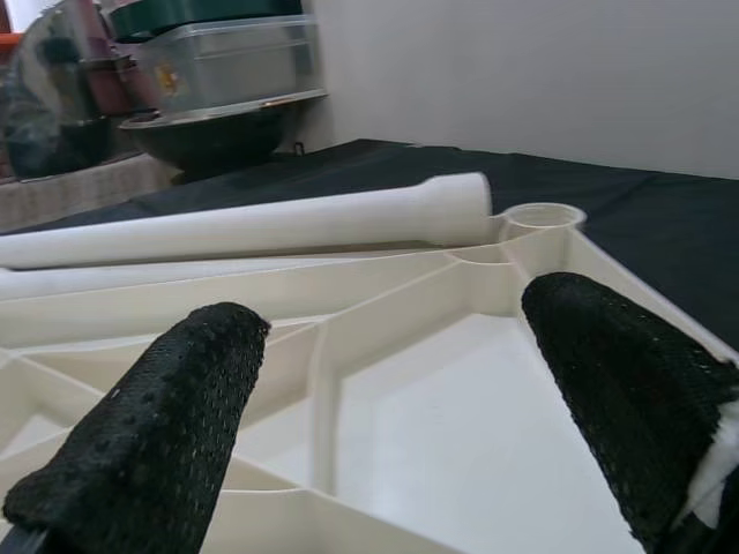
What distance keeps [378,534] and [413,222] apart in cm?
22.7

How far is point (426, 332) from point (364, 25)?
716mm

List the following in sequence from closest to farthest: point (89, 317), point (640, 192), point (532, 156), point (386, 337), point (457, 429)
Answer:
point (457, 429) → point (386, 337) → point (89, 317) → point (640, 192) → point (532, 156)

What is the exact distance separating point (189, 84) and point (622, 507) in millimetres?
920

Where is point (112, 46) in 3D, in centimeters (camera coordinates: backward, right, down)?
(-105.2, -58.3, -51.5)

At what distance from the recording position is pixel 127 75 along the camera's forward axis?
1.05 metres

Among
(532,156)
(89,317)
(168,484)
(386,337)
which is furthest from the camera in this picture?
(532,156)

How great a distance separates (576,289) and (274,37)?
92.1 cm

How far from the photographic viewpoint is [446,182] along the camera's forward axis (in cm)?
33.3

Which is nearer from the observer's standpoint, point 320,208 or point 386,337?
point 386,337

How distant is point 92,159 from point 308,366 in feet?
3.39

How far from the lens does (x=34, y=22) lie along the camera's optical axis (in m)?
0.94

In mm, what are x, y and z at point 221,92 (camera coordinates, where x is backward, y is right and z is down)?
(-834, -268, -325)

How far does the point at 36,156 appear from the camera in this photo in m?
0.95

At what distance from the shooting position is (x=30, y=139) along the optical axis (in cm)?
94.0

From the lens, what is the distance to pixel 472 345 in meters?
0.25

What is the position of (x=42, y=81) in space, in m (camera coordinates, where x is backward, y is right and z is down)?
(-0.948, -0.666, -0.393)

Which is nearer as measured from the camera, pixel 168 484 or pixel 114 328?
pixel 168 484

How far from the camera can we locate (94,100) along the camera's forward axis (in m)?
1.04

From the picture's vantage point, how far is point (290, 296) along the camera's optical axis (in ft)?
1.05

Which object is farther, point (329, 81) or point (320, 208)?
point (329, 81)

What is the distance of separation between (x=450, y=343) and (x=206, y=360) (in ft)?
0.65

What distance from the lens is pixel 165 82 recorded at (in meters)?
0.89
